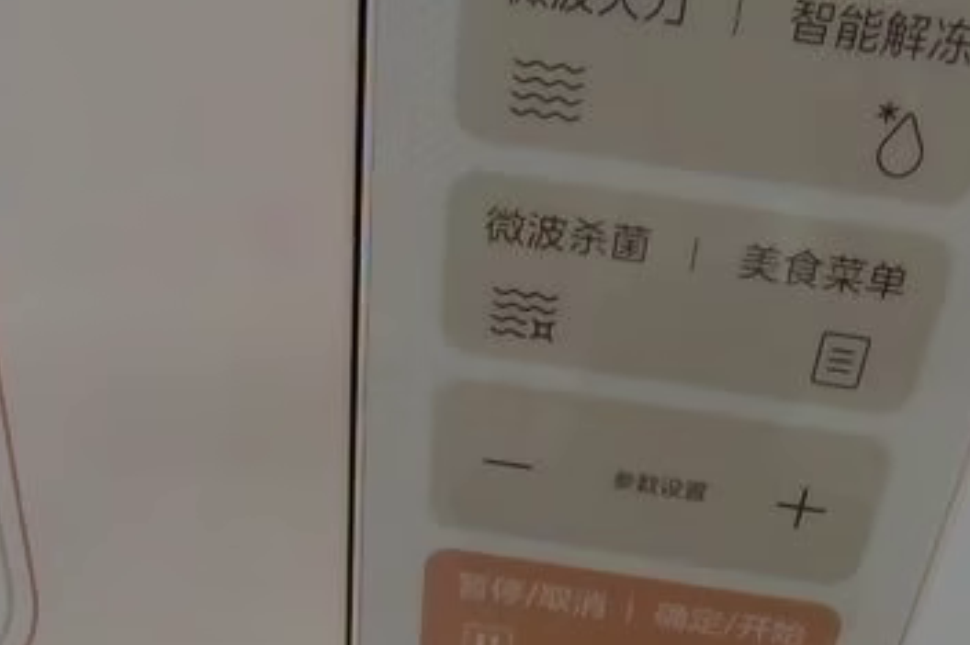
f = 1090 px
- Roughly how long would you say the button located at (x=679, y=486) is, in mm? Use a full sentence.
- The actual length of the button located at (x=679, y=486) is close to 58 millimetres.
